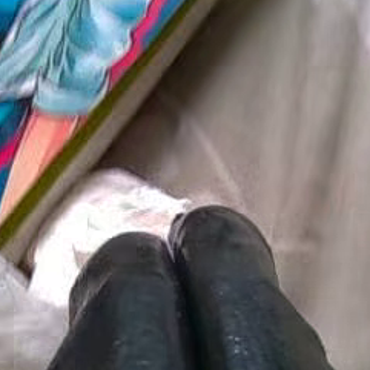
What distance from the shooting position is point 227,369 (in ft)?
0.204

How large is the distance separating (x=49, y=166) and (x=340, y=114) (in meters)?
0.067

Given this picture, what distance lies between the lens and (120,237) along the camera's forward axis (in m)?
0.109

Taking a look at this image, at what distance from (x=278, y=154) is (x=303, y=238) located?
0.072 feet

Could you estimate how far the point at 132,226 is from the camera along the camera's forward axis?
0.393 ft

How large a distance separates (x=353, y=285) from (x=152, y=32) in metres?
0.069

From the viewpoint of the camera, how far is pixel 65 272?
11.1 cm

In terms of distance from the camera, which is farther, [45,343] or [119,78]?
[119,78]

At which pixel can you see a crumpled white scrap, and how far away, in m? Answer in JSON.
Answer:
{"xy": [16, 315], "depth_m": 0.106}

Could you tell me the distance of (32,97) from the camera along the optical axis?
13.3cm

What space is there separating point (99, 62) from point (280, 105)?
43 mm

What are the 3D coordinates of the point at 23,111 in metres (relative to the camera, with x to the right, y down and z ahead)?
(-0.035, -0.015, 0.131)

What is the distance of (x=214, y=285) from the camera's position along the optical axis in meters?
0.084

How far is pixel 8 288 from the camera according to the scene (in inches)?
4.21

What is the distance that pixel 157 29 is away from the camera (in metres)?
0.138

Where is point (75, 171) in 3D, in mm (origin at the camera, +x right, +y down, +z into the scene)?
(-22, -3, 125)

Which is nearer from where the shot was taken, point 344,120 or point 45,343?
point 45,343
